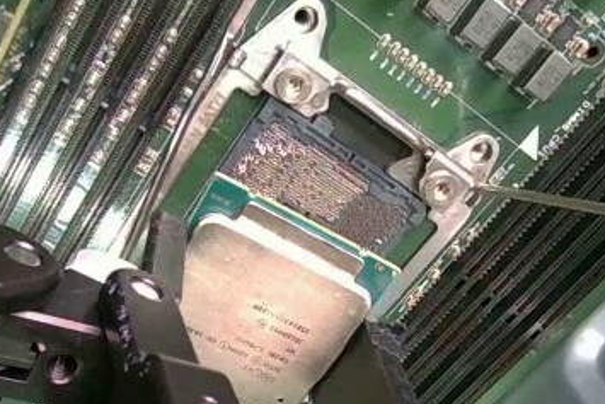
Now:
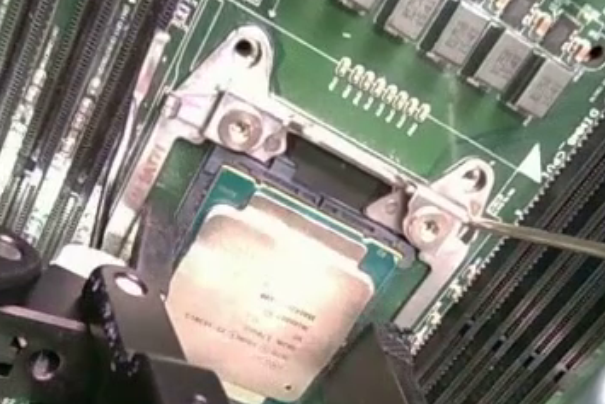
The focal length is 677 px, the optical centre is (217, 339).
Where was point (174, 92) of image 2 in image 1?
[241, 47]
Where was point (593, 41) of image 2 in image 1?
[592, 42]
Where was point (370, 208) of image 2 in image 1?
[392, 168]
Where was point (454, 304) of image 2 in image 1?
[453, 262]
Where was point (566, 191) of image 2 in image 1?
[556, 170]
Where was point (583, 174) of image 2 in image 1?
[572, 156]
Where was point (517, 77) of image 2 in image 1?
[527, 66]
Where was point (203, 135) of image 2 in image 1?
[260, 87]
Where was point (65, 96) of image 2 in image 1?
[147, 40]
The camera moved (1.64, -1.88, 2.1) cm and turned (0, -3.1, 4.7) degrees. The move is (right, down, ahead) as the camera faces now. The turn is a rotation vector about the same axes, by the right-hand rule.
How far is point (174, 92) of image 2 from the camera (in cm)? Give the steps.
In image 1: (241, 47)
Lens distortion: small
Without the rotation = (241, 47) rotated by (0, 3.1, -4.7) degrees = (254, 44)
Parallax in x = 254 - 174 = 80 px
Pixels from centre = 254 - 217 = 37 px
Depth = (focal length * move right - pixels from centre * move ahead) / parallax = (677 * 1.64 - 37 * 2.1) / 80 = (1110.28 - 77.7) / 80 = 1032.58 / 80 = 12.9 cm
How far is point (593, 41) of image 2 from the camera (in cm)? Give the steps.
In image 1: (592, 42)
Lens distortion: small
Without the rotation = (592, 42) rotated by (0, 3.1, -4.7) degrees = (615, 0)
Parallax in y = 0 - 41 = -41 px
Pixels from centre = 0 - 339 = -339 px
Depth = (focal length * move down - pixels from centre * move ahead) / parallax = (677 * (-1.88) - (-339) * 2.1) / (-41) = (-1272.76 - (-711.9)) / (-41) = -560.86 / (-41) = 13.7 cm
